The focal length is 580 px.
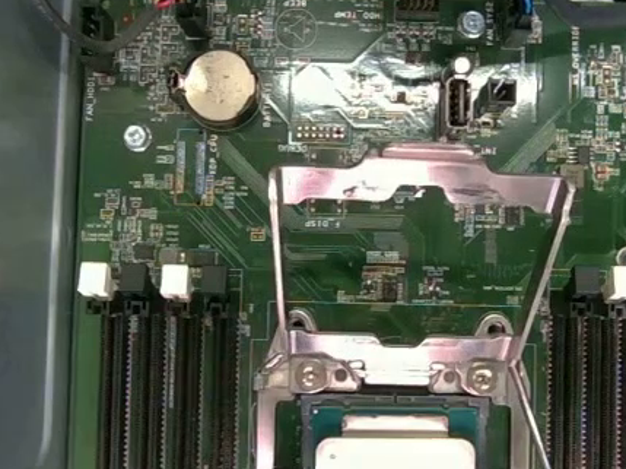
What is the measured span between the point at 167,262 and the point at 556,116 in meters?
0.118

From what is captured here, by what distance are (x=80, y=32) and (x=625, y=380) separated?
172mm

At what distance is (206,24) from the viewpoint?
168 millimetres

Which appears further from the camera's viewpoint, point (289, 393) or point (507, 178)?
point (289, 393)

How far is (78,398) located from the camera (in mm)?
162

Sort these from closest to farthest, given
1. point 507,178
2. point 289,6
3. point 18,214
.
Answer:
point 507,178 < point 18,214 < point 289,6

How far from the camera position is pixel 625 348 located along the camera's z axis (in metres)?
0.152

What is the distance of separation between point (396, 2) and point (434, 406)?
11.3 centimetres

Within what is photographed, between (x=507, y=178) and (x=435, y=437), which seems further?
(x=435, y=437)

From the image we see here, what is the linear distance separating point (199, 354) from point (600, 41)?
0.145 meters

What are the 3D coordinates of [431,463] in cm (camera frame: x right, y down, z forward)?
(3.0, 5.9, 14.5)

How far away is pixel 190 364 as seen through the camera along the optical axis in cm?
16.1

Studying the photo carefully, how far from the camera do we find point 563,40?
0.164m

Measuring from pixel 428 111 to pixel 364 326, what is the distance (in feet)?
0.208

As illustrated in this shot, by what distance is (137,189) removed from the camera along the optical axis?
0.550ft

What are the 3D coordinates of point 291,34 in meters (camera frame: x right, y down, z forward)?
(-0.006, -0.057, 0.168)

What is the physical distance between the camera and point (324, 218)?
164 mm

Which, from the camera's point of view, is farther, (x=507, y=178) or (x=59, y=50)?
(x=59, y=50)

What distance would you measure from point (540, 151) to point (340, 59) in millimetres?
63

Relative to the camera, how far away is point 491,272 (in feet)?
0.525

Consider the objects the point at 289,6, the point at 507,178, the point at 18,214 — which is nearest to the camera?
the point at 507,178

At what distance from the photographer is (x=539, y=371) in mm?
156

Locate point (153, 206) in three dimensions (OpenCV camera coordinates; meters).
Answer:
(-0.044, -0.008, 0.167)
